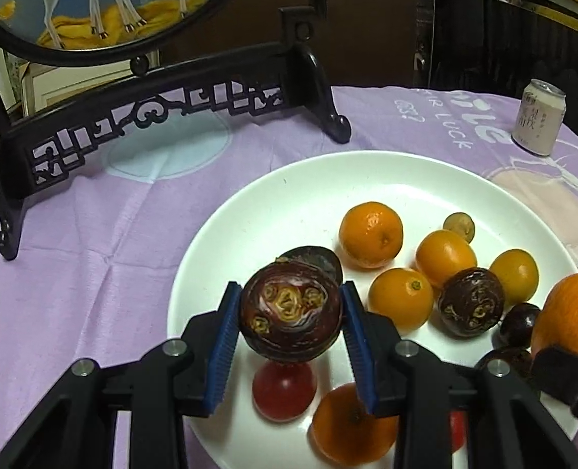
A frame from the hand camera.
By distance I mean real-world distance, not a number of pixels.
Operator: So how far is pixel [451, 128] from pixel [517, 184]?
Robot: 12.2 centimetres.
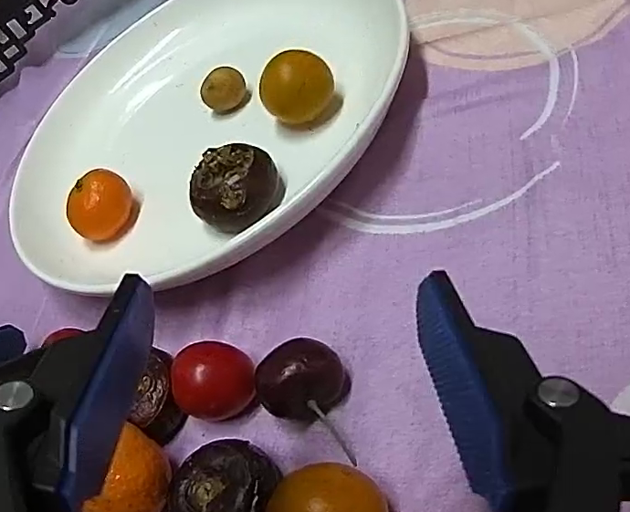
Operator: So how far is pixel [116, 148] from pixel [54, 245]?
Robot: 8.6 centimetres.
